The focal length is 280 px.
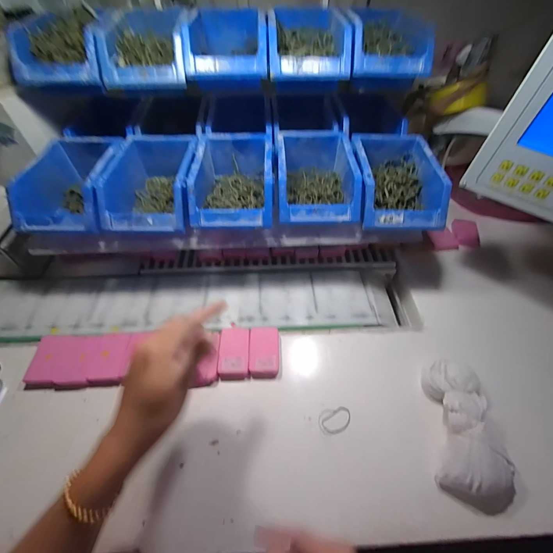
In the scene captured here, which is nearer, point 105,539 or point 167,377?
point 167,377

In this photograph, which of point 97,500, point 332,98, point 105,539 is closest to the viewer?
point 97,500

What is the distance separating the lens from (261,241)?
1.435 ft

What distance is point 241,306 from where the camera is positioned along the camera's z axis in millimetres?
475

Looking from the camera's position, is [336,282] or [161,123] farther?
[161,123]

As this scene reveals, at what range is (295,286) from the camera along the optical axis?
505 millimetres

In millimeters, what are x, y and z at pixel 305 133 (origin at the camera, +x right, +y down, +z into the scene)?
(52, -254, 493)

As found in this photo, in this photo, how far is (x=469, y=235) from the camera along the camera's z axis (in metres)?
0.581

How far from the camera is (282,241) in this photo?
0.442 metres

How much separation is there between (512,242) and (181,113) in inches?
30.06

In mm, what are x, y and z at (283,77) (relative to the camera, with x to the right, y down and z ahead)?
(11, -305, 426)

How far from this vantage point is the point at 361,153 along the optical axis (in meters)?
0.444

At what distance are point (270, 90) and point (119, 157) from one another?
13.10 inches

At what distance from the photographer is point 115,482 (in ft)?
0.748

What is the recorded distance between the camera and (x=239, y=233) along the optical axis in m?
0.451

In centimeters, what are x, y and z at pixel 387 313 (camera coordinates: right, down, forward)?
(19.2, 6.4, 48.0)

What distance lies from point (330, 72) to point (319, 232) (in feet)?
0.802

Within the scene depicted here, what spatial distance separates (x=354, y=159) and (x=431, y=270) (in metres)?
0.275

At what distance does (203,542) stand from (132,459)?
0.157 meters

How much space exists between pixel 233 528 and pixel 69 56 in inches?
26.53

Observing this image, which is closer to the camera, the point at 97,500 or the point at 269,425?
the point at 97,500

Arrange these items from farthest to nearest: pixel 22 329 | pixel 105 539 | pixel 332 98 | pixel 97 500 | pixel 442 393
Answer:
pixel 332 98, pixel 22 329, pixel 442 393, pixel 105 539, pixel 97 500

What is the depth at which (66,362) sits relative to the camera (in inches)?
15.66
